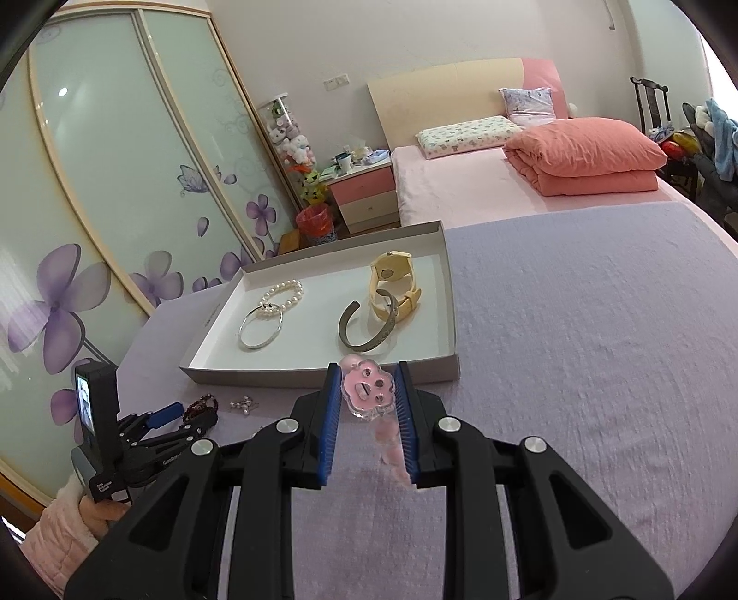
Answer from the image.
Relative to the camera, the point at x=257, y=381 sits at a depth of 26.2 cm.
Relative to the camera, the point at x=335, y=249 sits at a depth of 38.8 cm.
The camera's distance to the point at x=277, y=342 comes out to 32.0 cm.
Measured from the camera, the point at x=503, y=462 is 6.1 cm away.
